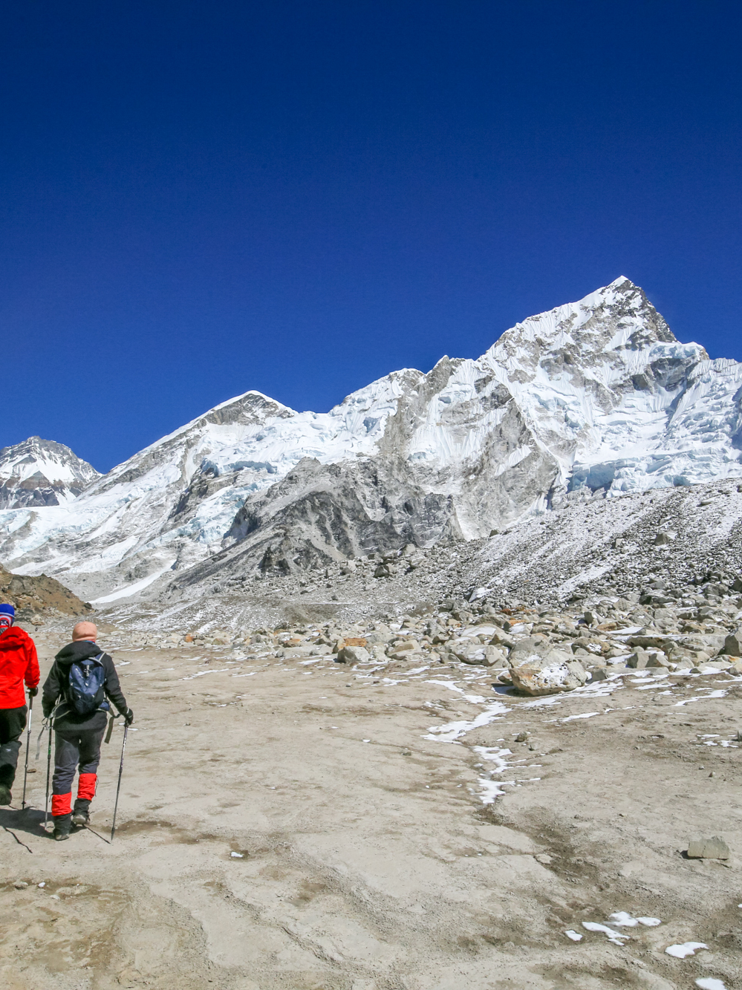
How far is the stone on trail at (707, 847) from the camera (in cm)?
562.9
